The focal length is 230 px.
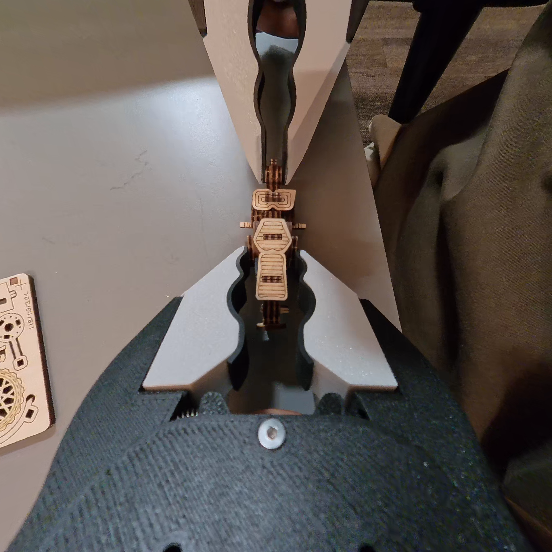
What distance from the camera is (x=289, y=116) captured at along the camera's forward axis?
0.12 m

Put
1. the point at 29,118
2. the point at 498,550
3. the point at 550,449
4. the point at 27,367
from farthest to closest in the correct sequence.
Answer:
the point at 29,118 → the point at 27,367 → the point at 550,449 → the point at 498,550

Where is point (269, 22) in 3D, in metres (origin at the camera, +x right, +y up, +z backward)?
(-0.004, 0.151, -0.139)

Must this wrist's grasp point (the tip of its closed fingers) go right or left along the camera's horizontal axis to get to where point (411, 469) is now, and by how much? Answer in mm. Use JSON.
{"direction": "right", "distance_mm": 26}

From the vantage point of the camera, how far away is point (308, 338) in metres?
0.08

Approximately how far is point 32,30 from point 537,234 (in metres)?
0.37

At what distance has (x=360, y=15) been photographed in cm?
9.7

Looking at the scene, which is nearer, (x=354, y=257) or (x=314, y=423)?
(x=314, y=423)

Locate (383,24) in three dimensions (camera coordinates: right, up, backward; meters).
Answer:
(0.562, 1.310, -1.205)

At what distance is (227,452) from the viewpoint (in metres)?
0.05

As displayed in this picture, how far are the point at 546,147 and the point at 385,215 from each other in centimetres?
8.5

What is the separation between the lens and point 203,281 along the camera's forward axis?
106 millimetres

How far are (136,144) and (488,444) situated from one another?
0.967 feet

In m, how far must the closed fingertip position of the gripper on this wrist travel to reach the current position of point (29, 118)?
0.20

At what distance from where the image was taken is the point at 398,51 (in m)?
1.17

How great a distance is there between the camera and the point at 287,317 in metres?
0.15

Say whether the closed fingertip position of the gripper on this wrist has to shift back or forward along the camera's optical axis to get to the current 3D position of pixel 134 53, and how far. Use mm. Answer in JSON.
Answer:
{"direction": "forward", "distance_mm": 30}

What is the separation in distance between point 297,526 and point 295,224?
0.440 feet

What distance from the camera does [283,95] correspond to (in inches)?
7.22

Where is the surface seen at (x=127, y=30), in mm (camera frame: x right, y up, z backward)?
(-120, 199, -187)

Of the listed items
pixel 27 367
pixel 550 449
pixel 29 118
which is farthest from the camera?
pixel 29 118

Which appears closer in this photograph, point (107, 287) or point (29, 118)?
point (107, 287)

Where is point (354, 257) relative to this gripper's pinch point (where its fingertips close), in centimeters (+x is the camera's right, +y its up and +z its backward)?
(5.4, -0.2, -0.5)

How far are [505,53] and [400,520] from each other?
1.96 m

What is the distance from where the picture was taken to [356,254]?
0.16m
